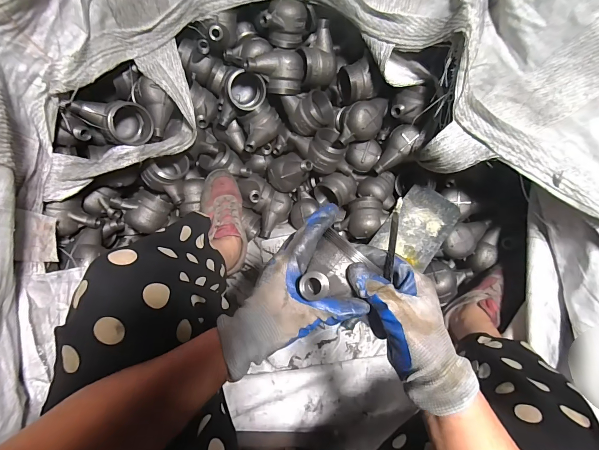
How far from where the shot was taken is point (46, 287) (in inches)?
18.84

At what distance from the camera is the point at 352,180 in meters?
0.731

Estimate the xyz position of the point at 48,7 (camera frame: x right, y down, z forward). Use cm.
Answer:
(-36.6, -31.6, 45.8)

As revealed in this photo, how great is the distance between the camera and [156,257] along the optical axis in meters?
0.329

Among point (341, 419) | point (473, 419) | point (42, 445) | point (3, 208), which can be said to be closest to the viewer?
point (42, 445)

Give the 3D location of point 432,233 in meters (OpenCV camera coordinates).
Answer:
(0.281, 0.018, 0.663)

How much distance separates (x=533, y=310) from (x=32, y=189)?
846 millimetres

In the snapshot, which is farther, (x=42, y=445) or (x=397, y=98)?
(x=397, y=98)

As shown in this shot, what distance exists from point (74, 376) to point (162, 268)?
0.118 meters

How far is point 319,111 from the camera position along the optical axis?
2.334ft

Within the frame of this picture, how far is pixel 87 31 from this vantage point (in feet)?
1.673

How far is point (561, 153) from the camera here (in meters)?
0.469

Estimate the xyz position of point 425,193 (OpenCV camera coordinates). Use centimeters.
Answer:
(28.1, -6.9, 69.9)

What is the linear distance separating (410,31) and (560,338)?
0.602m

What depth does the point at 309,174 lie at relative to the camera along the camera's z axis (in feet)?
2.494

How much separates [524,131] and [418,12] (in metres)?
0.273

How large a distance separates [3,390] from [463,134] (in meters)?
0.738

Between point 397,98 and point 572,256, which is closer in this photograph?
point 572,256

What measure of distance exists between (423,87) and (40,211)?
2.393 ft

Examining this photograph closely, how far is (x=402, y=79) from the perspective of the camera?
617 mm

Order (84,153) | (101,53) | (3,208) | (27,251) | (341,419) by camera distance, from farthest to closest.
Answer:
(341,419) > (84,153) > (101,53) > (27,251) > (3,208)

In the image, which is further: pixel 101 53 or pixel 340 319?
pixel 101 53

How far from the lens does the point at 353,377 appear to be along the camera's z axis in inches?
27.59
